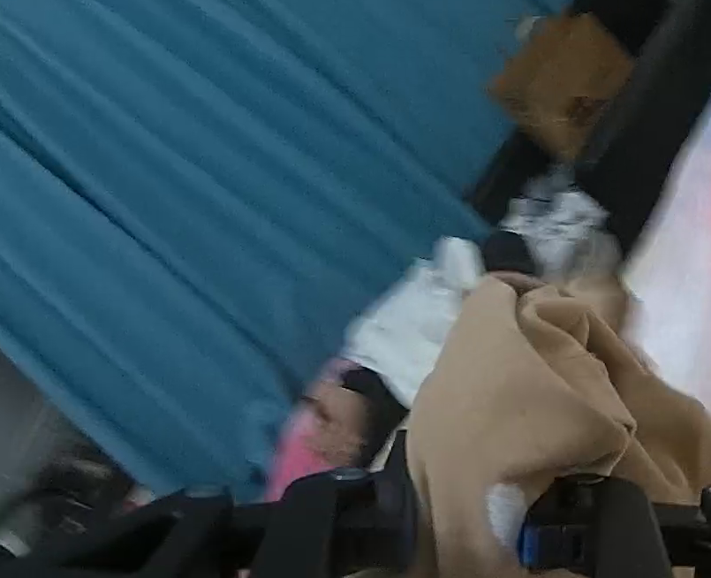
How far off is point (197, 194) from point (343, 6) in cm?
57.3

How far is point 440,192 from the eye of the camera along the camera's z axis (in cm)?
154.3

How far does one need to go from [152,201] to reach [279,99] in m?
0.38

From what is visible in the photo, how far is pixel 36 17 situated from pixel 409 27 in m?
0.94

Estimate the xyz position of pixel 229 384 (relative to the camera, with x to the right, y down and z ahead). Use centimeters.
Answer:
(-29.3, 21.5, 148.8)

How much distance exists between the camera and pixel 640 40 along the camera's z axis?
4.111ft

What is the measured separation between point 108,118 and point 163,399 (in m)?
0.66

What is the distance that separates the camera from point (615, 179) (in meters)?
0.90

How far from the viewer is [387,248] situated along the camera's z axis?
5.078ft

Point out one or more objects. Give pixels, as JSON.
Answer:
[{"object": "tan garment", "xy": [520, 380]}]

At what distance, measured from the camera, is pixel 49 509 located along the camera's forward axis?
3.685ft

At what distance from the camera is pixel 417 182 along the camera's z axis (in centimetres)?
154.2

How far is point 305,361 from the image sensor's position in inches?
60.06

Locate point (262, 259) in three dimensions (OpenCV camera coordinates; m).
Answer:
(-0.215, -0.068, 1.514)

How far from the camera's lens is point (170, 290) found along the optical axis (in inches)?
57.86

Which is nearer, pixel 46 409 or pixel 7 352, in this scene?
pixel 7 352
